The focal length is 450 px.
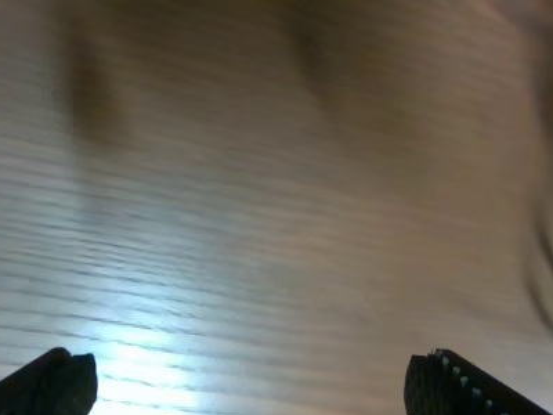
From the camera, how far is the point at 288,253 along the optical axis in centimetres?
17.7

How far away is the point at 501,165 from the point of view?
196 mm

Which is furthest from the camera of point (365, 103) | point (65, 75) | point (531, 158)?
point (531, 158)

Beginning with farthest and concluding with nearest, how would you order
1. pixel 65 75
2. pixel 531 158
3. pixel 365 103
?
pixel 531 158 → pixel 365 103 → pixel 65 75

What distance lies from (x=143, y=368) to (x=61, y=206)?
71 millimetres

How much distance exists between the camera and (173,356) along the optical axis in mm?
174

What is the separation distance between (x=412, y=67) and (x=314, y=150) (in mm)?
49

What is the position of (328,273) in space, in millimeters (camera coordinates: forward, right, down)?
(185, 21, 27)

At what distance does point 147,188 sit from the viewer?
0.156 meters

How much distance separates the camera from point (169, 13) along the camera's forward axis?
0.473 ft

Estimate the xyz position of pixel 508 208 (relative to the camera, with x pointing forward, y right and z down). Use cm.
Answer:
(20.3, 10.2, 0.0)

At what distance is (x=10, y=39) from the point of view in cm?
13.3

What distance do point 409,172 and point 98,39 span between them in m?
0.124

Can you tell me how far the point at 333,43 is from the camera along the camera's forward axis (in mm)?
162

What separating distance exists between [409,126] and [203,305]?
106mm

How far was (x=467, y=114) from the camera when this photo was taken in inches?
7.28

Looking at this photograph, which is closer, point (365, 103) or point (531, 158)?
point (365, 103)

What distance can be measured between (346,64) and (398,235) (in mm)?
73

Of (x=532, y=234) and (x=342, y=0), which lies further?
(x=532, y=234)

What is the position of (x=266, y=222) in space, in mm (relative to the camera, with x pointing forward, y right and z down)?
(171, -4, 6)

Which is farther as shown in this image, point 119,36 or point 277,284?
point 277,284

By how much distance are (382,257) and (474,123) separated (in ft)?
0.217

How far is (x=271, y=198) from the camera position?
0.557ft
